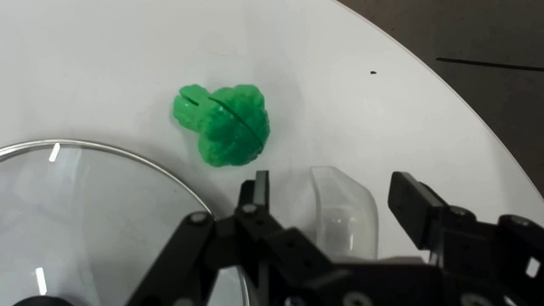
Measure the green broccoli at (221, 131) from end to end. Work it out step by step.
Physical span ≈ 4.3 cm
Edges: (221, 88), (221, 166)
Span in pixels = 166 - 88 = 78 px
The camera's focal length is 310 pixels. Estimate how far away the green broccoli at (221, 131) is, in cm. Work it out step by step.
Depth = focal length * physical span / span in pixels = 310 * 4.3 / 78 = 17.1 cm
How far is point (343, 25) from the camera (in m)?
0.214
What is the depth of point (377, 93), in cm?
21.7
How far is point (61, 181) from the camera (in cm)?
21.0
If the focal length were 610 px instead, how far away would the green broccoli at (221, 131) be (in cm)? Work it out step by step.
Depth = focal length * physical span / span in pixels = 610 * 4.3 / 78 = 33.6 cm
